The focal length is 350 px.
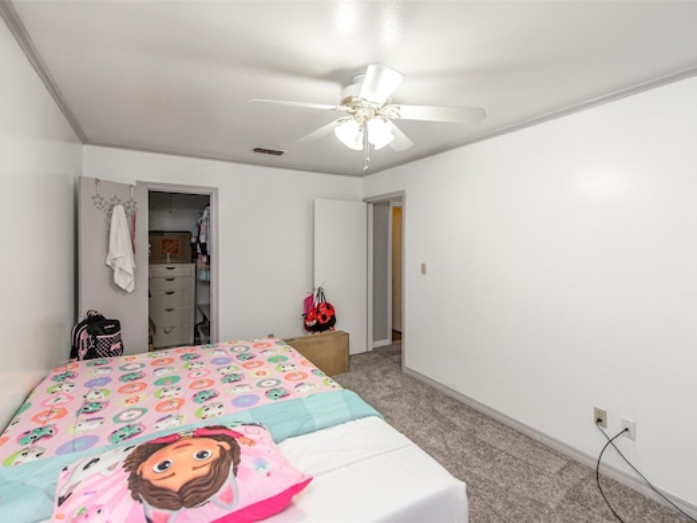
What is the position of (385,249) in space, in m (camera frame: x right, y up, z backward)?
(0.54, 0.17, -5.01)

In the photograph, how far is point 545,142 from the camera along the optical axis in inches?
99.6

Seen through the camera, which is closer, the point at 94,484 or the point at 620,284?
the point at 94,484

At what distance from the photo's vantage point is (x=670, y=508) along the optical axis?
6.26 ft

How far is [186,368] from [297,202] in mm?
2485

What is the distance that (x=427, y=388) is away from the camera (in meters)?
3.53

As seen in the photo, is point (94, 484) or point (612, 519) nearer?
point (94, 484)

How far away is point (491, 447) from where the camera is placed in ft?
8.13

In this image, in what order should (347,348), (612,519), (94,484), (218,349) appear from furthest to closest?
(347,348) → (218,349) → (612,519) → (94,484)

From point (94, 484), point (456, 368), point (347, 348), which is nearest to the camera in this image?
point (94, 484)

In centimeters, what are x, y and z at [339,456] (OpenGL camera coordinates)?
(-3, -76, -136)

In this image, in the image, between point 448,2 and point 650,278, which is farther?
point 650,278

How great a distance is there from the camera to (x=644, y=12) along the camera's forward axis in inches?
55.9

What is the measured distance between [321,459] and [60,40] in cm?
222

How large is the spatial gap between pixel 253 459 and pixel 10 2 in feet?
6.52

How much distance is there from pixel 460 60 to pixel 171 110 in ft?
6.44

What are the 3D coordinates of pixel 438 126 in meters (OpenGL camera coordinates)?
(0.70, 1.06, -2.74)

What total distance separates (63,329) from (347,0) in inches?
116

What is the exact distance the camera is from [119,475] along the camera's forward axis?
1.04 m

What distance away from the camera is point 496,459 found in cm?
234

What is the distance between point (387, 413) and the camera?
298cm

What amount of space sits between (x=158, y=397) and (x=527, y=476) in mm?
2222

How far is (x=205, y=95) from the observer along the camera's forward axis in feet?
7.40
